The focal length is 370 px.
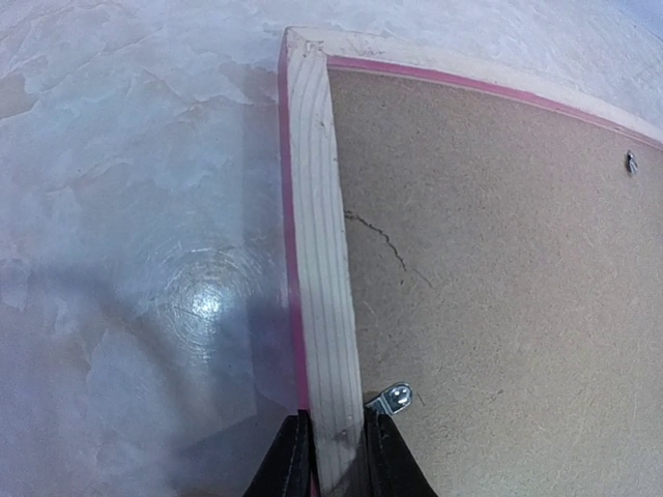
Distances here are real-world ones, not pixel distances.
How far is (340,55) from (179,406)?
134mm

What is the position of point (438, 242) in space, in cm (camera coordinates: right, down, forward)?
(3.7, -0.2, 12.4)

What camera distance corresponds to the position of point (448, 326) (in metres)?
0.117

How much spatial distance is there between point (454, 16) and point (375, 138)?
4.39 inches

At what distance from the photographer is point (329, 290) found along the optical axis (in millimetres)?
102

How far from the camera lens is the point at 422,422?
10.6 cm

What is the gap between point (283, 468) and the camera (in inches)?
2.61

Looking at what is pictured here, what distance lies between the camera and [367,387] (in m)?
0.106

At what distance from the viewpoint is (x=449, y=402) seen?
0.360ft

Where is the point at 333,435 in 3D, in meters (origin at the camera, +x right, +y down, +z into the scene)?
(0.000, 0.050, 0.090)

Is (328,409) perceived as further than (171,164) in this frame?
No

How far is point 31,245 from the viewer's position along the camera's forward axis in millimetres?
93

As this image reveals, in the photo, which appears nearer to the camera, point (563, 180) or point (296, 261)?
point (296, 261)

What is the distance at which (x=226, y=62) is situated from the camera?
4.96 inches

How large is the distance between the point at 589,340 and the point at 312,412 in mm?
126

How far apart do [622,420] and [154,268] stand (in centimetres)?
21.5

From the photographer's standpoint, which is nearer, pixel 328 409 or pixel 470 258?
pixel 328 409
